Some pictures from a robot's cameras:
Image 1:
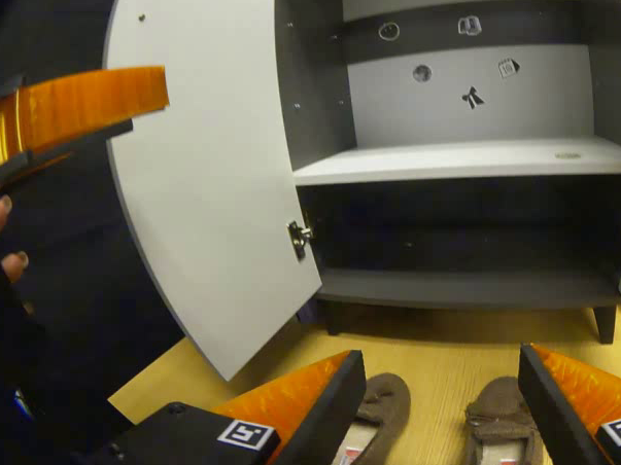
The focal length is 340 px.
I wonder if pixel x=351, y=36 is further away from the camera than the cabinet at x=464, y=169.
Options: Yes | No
Yes
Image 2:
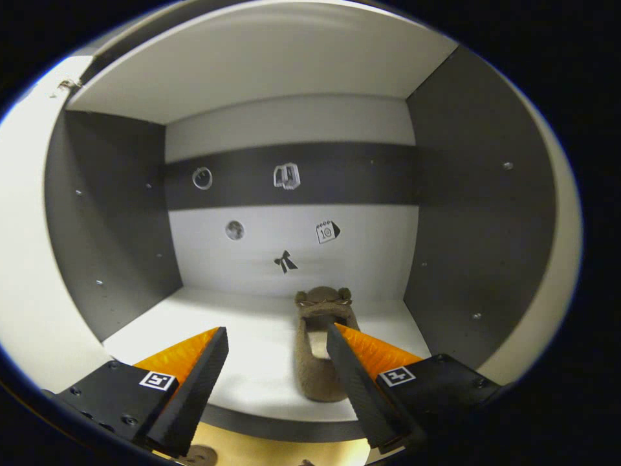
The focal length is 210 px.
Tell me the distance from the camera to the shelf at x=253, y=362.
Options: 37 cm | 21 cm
21 cm
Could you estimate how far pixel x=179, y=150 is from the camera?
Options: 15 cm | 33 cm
33 cm
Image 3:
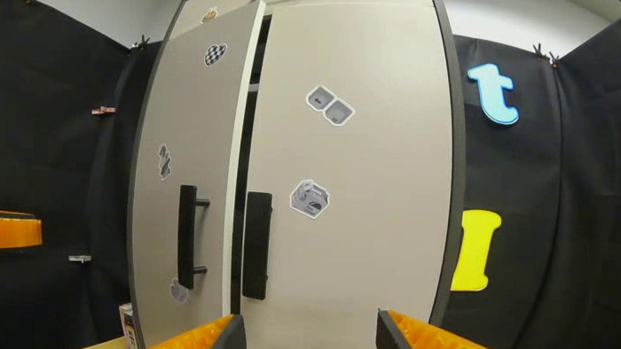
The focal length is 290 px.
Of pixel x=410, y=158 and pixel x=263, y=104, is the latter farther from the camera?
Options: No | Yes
Yes
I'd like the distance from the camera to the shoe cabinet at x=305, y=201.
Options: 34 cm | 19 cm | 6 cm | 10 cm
34 cm
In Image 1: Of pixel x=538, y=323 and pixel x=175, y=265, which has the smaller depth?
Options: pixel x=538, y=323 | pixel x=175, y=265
pixel x=175, y=265
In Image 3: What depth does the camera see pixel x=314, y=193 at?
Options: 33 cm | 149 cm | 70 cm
33 cm
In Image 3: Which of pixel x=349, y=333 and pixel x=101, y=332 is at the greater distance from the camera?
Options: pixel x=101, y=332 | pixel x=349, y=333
pixel x=101, y=332
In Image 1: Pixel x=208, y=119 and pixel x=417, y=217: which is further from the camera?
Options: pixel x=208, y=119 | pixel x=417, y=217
pixel x=417, y=217
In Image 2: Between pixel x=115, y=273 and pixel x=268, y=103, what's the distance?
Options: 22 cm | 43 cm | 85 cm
43 cm
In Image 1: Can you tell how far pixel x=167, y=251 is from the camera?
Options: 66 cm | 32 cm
32 cm
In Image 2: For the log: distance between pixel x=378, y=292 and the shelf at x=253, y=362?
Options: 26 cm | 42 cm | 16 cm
26 cm
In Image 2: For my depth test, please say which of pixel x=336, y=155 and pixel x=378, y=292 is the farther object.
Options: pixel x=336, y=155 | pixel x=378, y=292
pixel x=378, y=292
